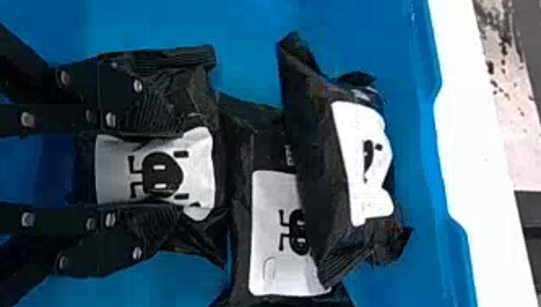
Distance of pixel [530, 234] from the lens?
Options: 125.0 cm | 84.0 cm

125.0 cm

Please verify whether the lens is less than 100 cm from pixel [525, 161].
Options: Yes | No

No

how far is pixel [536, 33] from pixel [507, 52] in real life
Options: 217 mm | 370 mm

370 mm

